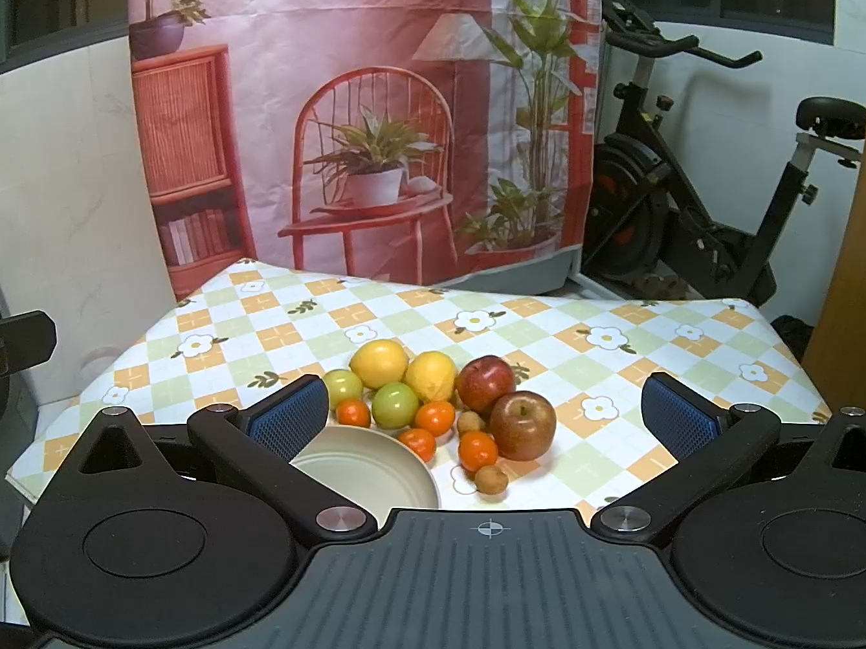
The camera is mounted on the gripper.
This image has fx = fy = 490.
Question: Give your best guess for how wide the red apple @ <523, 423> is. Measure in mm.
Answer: Just about 60 millimeters.

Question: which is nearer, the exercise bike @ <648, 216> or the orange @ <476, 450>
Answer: Looks like the orange.

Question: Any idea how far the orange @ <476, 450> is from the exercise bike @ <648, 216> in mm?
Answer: Roughly 1211 millimeters in a straight line.

